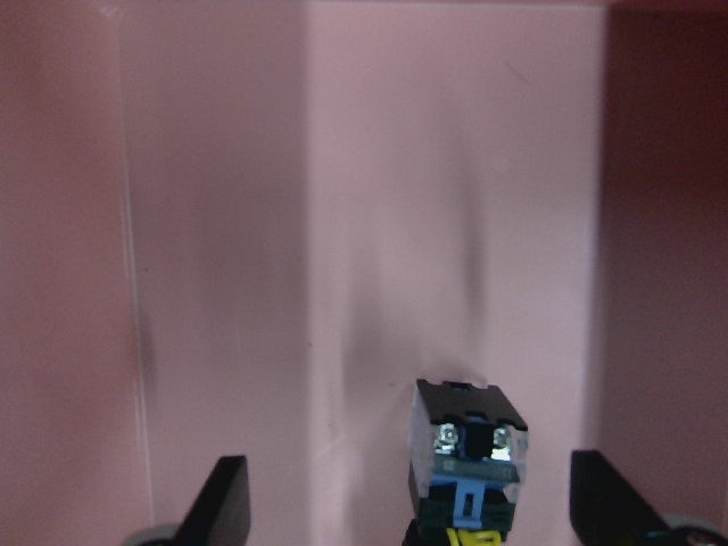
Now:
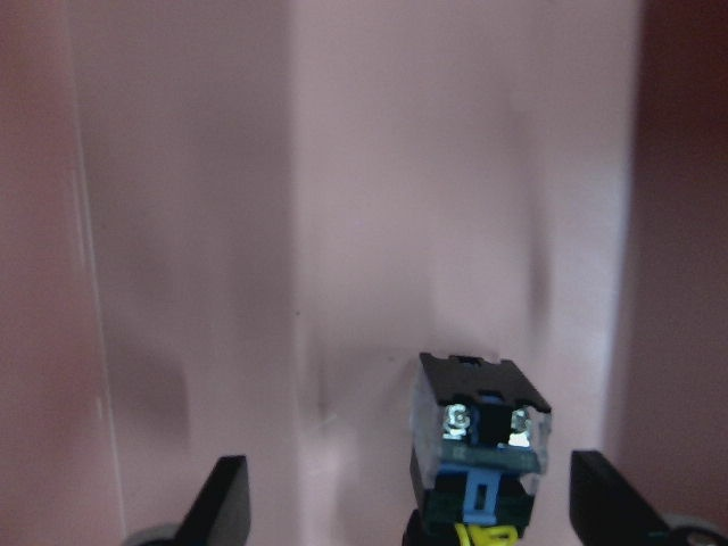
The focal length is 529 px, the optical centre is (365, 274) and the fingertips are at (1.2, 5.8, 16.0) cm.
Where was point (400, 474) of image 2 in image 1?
[400, 484]
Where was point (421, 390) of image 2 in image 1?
[417, 412]
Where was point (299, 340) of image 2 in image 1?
[312, 367]
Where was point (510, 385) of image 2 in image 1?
[493, 406]
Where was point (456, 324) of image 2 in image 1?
[449, 355]
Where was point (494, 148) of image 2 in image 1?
[477, 204]
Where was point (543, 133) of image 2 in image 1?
[519, 190]
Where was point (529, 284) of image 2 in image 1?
[512, 320]
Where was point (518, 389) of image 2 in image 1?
[500, 410]
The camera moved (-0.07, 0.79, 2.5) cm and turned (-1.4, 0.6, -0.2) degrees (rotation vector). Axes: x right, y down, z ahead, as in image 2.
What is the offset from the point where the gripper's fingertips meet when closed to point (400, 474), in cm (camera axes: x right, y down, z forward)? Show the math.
In image 1: (400, 484)
Lens distortion: small
Corrected for the turn = (400, 484) rotated by (1.4, -0.6, 0.2) degrees = (393, 469)
Disparity in x = 393 - 400 = -7 px, too small to triangulate
Depth: about 17.2 cm
Right of the camera = (x - centre x) * depth / focal length = (400 - 365) * 17.2 / 529 = 1.1 cm
Down from the camera = (y - centre y) * depth / focal length = (474 - 274) * 17.2 / 529 = 6.5 cm
From the fingertips = (right, down, depth) - fingertips = (1.1, 6.5, 17.2) - (1.2, 5.8, 16.0) = (-0.1, 0.7, 1.2) cm
Between the fingers? maybe
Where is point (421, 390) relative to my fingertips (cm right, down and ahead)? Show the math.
In image 1: (417, 412)
Lens distortion: small
Corrected for the turn = (417, 412) rotated by (1.4, -0.6, 0.2) degrees = (411, 398)
Disparity in x = 411 - 421 = -10 px
Pixels from centre = 411 - 365 = 46 px
Depth = (focal length * move right - pixels from centre * move ahead) / disparity = (529 * (-0.07) - 46 * 2.5) / (-10) = (-37.03 - 115) / (-10) = -152.03 / (-10) = 15.2 cm
Right of the camera = (x - centre x) * depth / focal length = (421 - 365) * 15.2 / 529 = 1.6 cm
Down from the camera = (y - centre y) * depth / focal length = (390 - 274) * 15.2 / 529 = 3.3 cm
From the fingertips = (right, down, depth) - fingertips = (1.6, 3.3, 15.2) - (1.2, 5.8, 16.0) = (0.4, -2.5, -0.8) cm
Between the fingers? no
